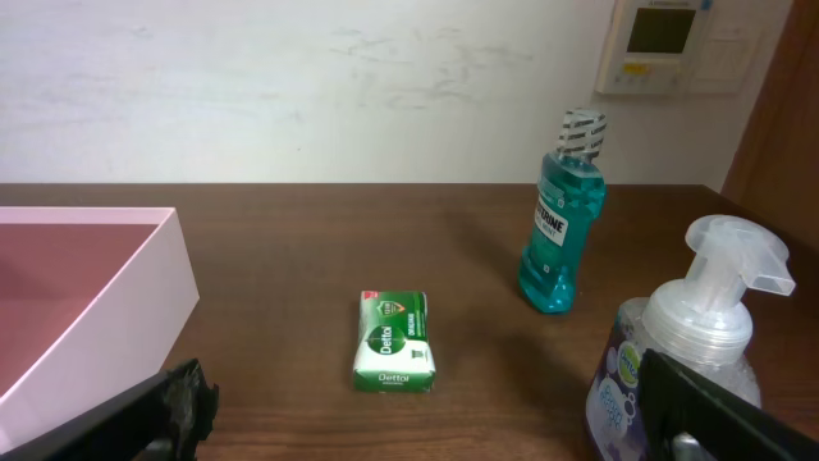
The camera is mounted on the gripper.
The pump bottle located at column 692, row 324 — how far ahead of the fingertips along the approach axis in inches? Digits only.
3.4
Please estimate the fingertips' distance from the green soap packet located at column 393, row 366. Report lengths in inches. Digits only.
7.9
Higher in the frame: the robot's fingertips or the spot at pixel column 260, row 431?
the robot's fingertips
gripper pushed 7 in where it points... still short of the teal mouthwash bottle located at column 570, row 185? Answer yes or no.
yes
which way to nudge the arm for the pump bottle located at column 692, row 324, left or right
right
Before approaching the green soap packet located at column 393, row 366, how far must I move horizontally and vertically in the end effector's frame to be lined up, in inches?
0.4 to the left, then 5.3 down
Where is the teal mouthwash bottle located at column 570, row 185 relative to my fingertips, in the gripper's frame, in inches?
5.1 to the right, then 1.3 down, then 9.6 forward
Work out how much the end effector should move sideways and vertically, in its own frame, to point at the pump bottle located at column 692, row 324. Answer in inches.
5.3 to the right, then 1.9 down
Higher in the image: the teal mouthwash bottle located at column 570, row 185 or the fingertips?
the teal mouthwash bottle located at column 570, row 185
